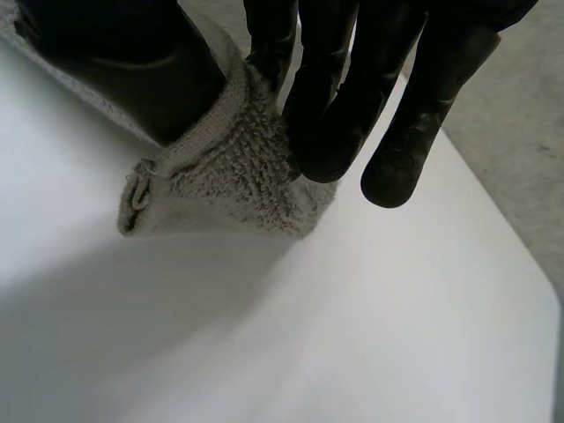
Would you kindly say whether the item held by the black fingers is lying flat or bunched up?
It is bunched up in the black fingers.
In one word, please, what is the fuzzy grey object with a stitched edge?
Towel
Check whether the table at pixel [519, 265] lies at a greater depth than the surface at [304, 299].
Yep.
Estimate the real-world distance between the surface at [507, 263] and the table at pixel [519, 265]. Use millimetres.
46 millimeters.
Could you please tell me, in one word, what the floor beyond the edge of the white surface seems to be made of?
Concrete
